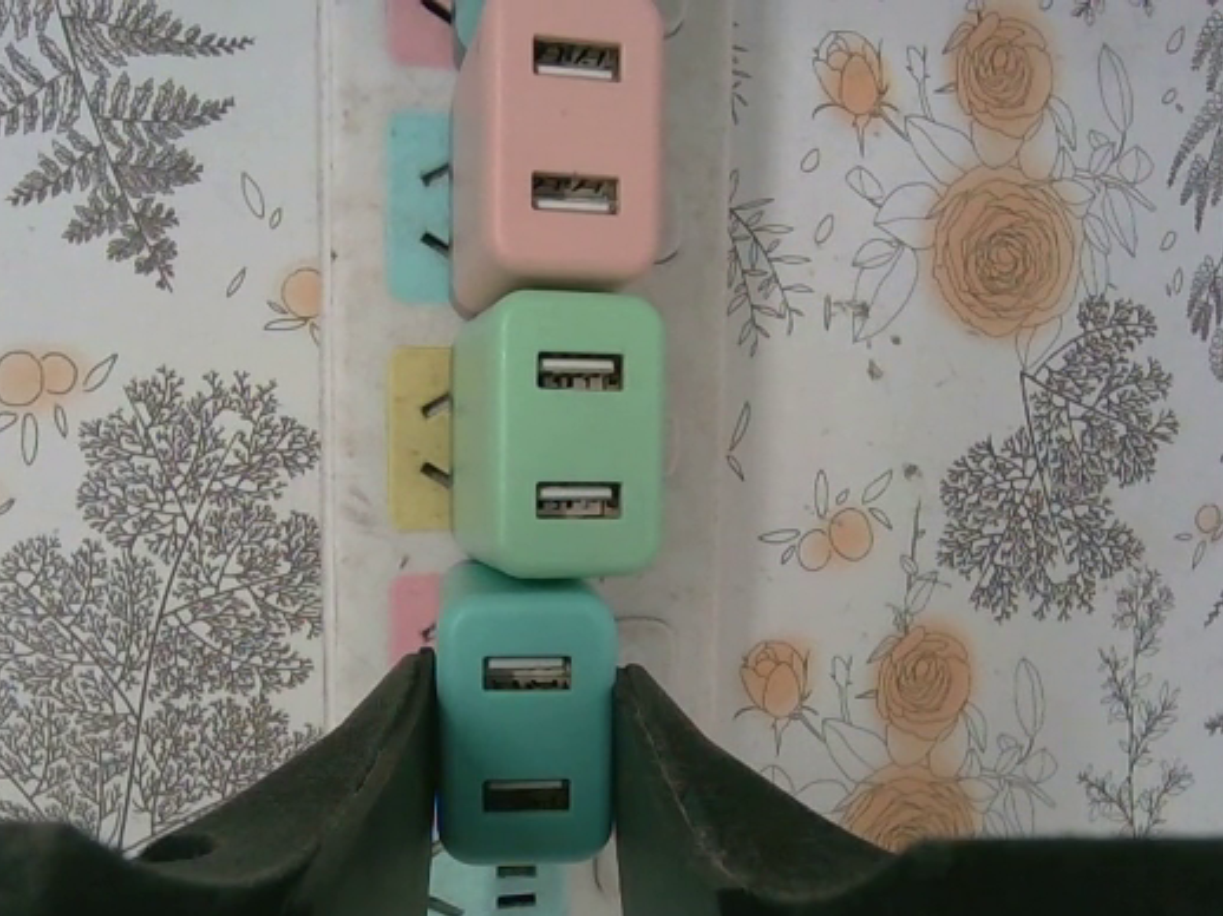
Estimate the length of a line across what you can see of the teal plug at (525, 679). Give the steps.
Actual size ≈ 4.0 cm
Edges: (520, 859), (528, 581)
Size in the image = sqrt((528 - 520)^2 + (859 - 581)^2) = 278 px
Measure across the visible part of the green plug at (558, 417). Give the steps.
Actual size ≈ 3.9 cm
Edges: (558, 291), (558, 577)
Size in the image = 577 - 291 = 286 px
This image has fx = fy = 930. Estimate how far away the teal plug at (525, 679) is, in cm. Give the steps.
Distance = focal length * actual size / size in the image = 930 * 4.0 / 278 = 13.4 cm
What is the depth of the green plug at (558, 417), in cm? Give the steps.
Distance = focal length * actual size / size in the image = 930 * 3.9 / 286 = 12.7 cm
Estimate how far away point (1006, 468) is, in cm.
22.9
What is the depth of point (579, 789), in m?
0.133
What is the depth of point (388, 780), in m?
0.096
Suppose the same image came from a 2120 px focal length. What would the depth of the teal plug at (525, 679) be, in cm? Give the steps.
Distance = focal length * actual size / size in the image = 2120 * 4.0 / 278 = 30.5 cm
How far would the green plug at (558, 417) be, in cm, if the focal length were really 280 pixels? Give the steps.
Distance = focal length * actual size / size in the image = 280 * 3.9 / 286 = 3.8 cm
